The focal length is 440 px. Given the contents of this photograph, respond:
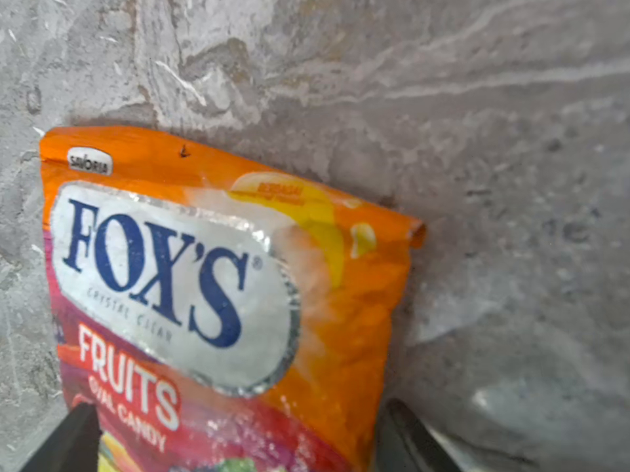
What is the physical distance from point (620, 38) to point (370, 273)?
0.172ft

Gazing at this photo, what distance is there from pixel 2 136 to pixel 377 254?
19.3 centimetres

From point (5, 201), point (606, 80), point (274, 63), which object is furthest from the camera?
point (5, 201)

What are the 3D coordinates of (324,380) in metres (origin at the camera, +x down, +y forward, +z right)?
(0.025, 0.089, 0.001)

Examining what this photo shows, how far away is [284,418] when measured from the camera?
3.53 inches

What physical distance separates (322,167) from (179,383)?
2.18 inches

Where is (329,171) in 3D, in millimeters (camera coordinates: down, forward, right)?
(-14, 101, 2)

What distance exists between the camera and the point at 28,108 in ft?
0.545

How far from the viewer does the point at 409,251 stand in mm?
98

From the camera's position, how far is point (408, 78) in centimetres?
8.8

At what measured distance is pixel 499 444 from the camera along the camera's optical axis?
0.333 feet

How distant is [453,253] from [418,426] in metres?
0.031

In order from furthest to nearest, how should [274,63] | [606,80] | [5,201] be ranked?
[5,201], [274,63], [606,80]

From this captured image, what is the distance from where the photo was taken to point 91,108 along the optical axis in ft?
0.468

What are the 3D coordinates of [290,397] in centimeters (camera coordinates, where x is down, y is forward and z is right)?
(2.8, 8.8, -0.6)

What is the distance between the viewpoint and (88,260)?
10.9 centimetres

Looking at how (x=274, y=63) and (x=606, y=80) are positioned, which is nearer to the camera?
(x=606, y=80)

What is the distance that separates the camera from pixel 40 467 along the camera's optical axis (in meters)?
0.073

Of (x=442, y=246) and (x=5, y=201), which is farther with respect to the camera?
(x=5, y=201)

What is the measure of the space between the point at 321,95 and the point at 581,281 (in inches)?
2.26

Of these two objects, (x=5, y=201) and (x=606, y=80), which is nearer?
(x=606, y=80)

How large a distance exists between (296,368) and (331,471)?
22 millimetres

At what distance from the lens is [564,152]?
8.1 cm
